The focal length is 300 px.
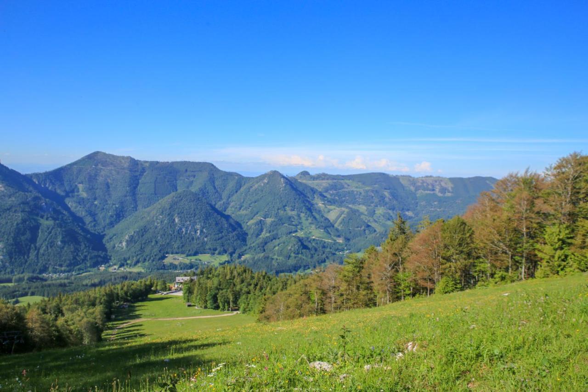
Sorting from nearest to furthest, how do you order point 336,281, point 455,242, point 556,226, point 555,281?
1. point 555,281
2. point 556,226
3. point 455,242
4. point 336,281

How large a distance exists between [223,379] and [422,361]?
4.67m

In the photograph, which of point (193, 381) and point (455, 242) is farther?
point (455, 242)

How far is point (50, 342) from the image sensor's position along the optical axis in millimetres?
39438

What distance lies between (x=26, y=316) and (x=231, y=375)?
54759mm

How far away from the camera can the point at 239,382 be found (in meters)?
6.81

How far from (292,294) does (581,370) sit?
68853 millimetres

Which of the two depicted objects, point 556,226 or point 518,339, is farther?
point 556,226

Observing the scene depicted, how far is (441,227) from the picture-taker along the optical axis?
46969mm

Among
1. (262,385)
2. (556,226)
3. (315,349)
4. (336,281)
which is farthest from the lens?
(336,281)

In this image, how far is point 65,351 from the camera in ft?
61.3

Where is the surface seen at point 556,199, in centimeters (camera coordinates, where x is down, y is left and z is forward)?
(41, -3309, 3834)

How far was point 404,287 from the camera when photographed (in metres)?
49.5

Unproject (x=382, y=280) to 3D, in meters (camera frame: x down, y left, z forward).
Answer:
(13.66, -14.37, 49.34)

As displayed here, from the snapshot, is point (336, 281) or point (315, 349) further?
point (336, 281)

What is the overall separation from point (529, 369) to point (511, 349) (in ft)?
3.41

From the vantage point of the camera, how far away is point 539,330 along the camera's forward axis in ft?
27.7

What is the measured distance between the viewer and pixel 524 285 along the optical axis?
30281 millimetres

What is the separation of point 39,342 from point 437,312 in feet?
135

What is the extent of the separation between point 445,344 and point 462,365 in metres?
1.15

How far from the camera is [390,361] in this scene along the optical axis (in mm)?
7406

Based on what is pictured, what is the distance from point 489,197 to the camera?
182 ft

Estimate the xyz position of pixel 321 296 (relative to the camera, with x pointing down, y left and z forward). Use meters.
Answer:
(20.87, -5.67, 63.00)
